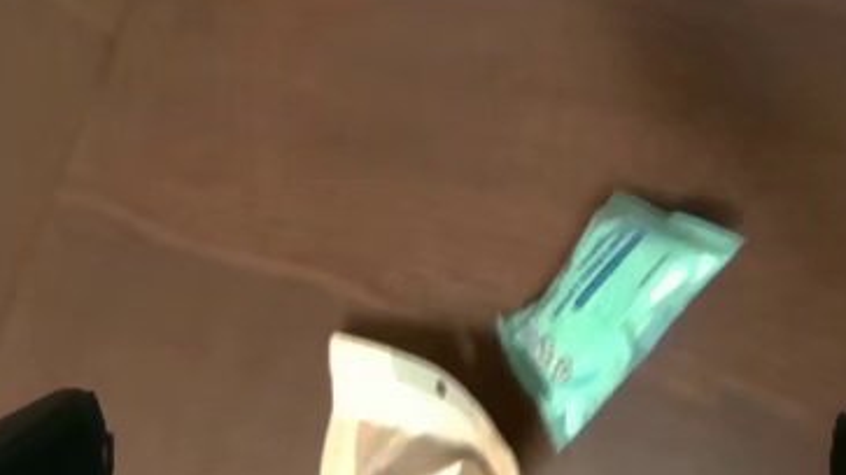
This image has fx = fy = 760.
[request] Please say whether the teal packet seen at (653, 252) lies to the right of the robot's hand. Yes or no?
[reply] Yes
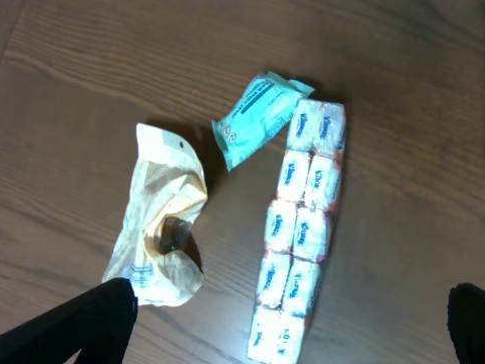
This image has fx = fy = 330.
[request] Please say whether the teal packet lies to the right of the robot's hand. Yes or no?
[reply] No
